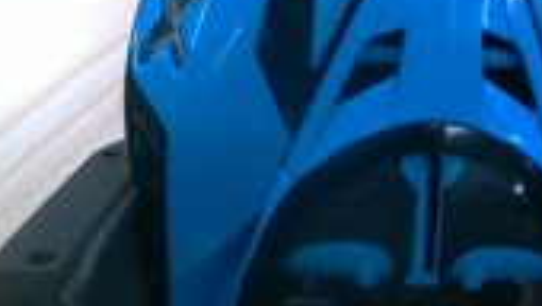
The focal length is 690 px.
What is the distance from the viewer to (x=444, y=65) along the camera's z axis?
0.204 ft

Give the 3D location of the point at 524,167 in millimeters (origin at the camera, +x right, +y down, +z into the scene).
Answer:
(24, 1, 64)

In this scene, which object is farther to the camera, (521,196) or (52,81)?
(52,81)

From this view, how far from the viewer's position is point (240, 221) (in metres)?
0.07

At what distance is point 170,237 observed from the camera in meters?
0.07

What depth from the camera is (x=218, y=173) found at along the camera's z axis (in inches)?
2.78

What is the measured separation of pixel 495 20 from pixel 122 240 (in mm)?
46

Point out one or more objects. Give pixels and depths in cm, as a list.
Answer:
- blue-and-black toy shell (432, 116): 6.4 cm

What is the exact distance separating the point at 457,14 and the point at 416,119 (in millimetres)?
10

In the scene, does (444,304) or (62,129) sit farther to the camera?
(62,129)

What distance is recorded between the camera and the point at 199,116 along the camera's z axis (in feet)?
0.23

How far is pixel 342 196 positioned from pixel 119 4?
21.4 centimetres

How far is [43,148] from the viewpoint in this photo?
23.3 centimetres

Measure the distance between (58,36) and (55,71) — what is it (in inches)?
0.64

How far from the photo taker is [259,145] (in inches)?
2.71

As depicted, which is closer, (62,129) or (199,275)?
(199,275)

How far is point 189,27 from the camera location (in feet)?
0.22

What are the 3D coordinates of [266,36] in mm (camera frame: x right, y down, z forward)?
(0, -11, 65)
